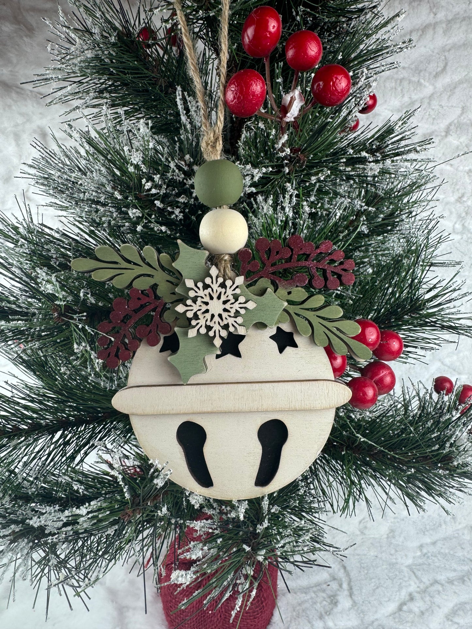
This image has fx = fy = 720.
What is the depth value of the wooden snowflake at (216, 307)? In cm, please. 29.4 centimetres
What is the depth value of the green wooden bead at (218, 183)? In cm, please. 28.7 centimetres
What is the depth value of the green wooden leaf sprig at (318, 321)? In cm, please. 30.1 centimetres
